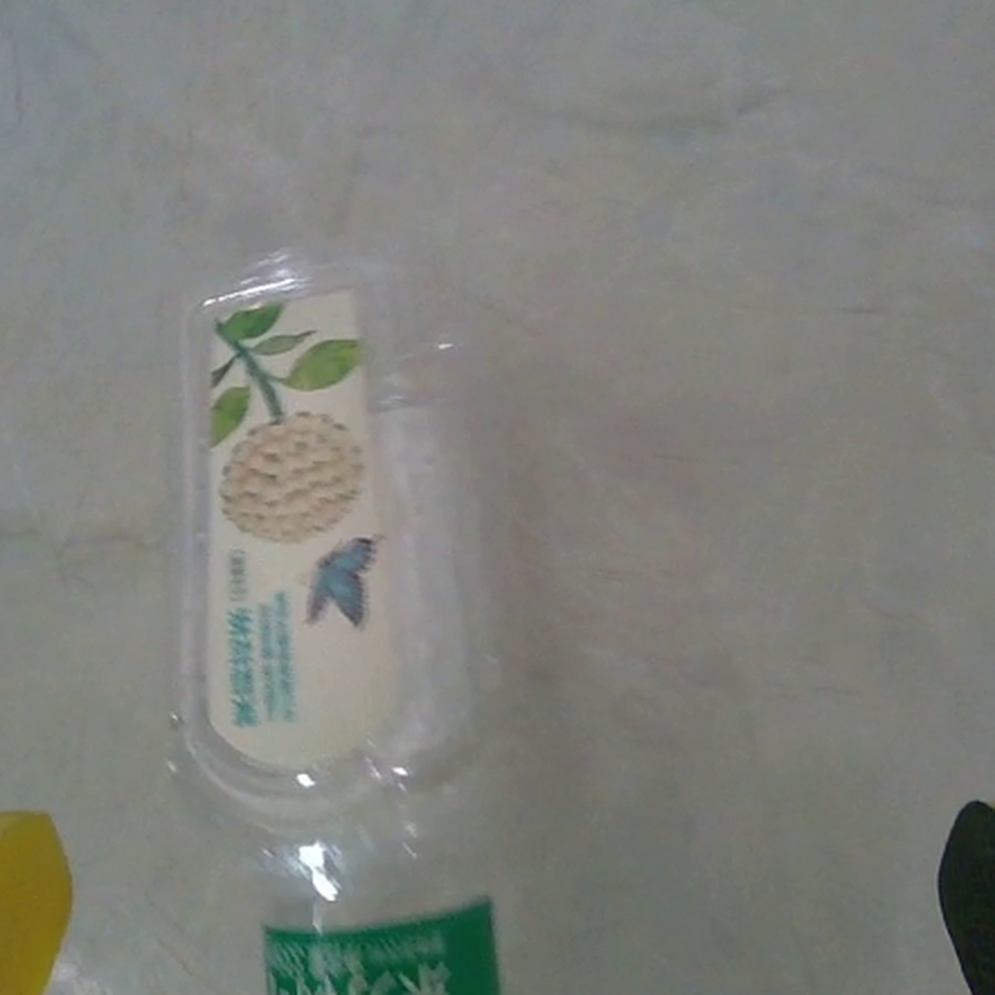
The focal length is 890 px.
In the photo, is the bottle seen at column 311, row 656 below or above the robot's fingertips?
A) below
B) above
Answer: B) above
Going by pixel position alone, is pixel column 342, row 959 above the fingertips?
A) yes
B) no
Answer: B) no
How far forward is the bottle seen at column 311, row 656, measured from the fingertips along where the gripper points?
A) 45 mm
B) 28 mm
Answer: A) 45 mm
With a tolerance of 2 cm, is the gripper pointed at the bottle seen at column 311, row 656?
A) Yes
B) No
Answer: B) No
